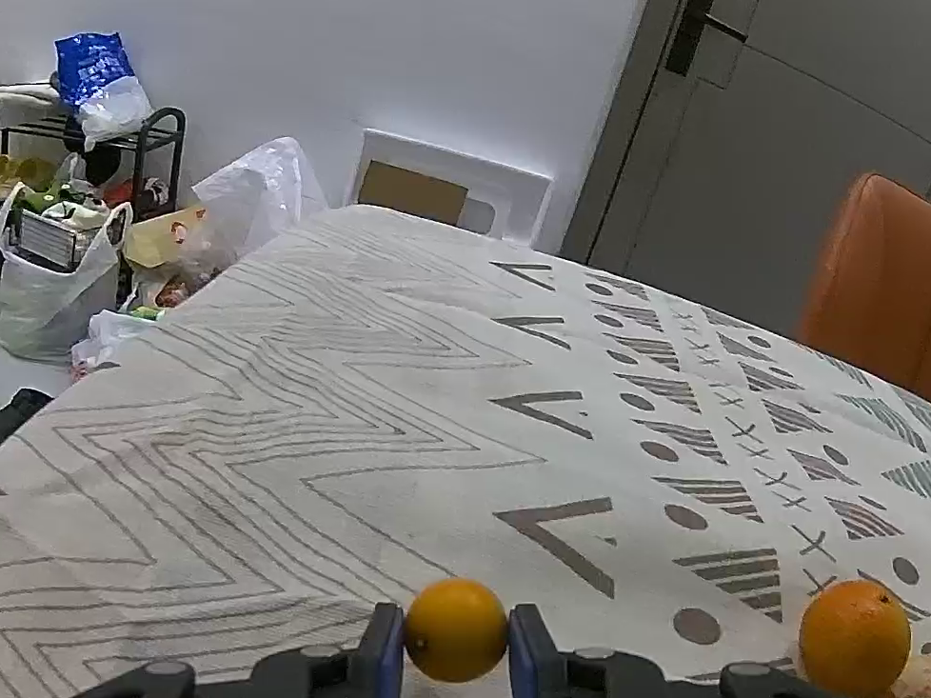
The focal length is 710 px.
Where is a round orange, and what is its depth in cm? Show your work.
Location: (458, 623)
Edges: (455, 578), (455, 682)
Size in pixels = 682 − 578 = 104 px
Real size ≈ 2.2 cm
Depth = focal length × real size / size in pixels = 710 × 2.2 / 104 = 15.0 cm
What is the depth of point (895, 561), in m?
0.28
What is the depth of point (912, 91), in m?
1.30
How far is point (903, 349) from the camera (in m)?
0.72
